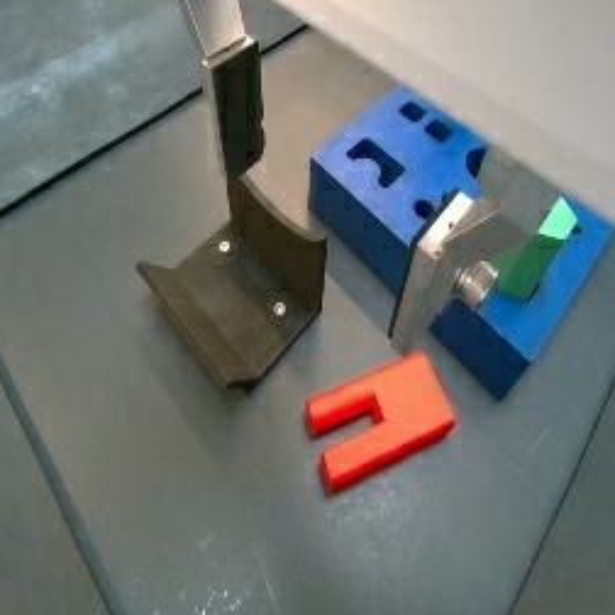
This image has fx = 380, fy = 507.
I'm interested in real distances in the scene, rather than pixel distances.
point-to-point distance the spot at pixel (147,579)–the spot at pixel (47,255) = 25.4 cm.
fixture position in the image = (237,294)
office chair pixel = Not visible.
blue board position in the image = (413,181)
